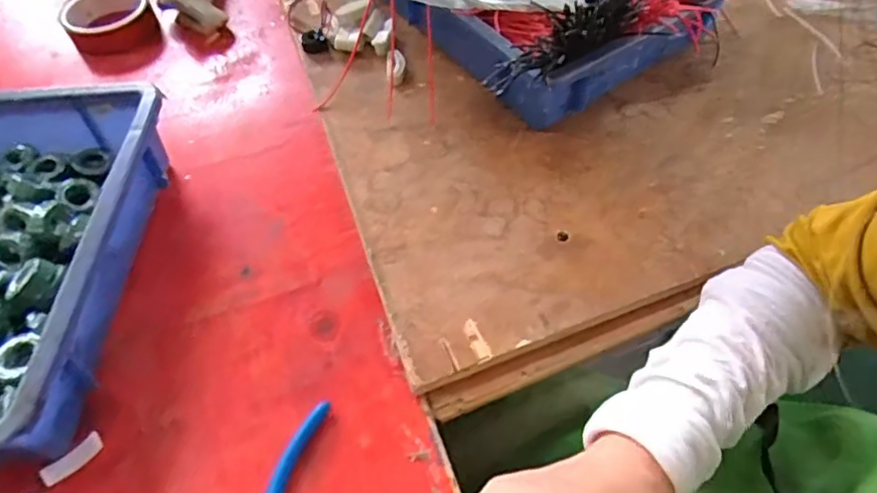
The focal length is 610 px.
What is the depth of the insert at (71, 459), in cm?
38.4
